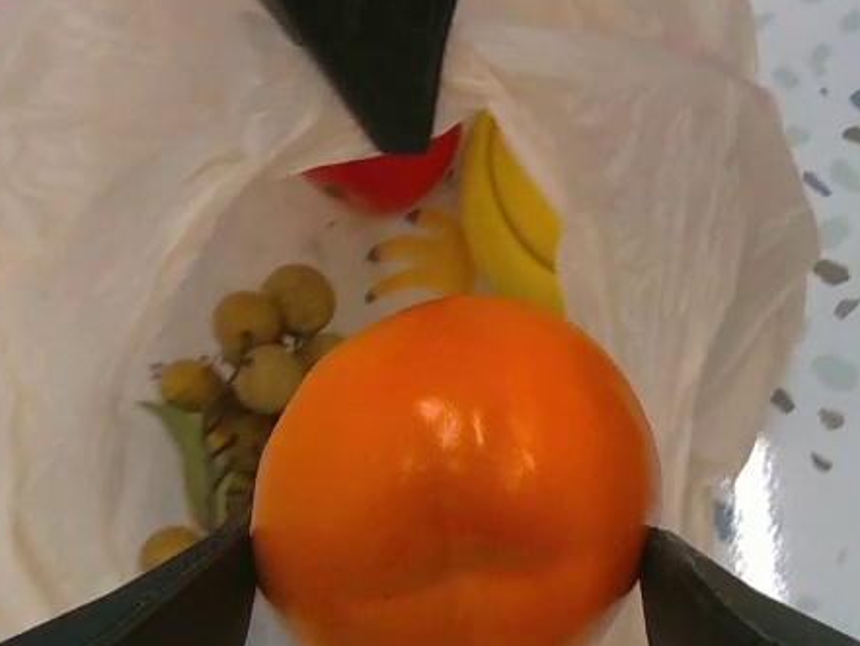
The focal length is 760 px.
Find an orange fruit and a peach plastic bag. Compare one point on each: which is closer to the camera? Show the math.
Orange fruit: pixel (459, 479), depth: about 11.9 cm
Peach plastic bag: pixel (116, 121), depth: about 23.8 cm
Comparison: 11.9 < 23.8
Closer to the camera: orange fruit
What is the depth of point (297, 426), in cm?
13.1
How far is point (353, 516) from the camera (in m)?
0.121
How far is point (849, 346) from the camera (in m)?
0.342
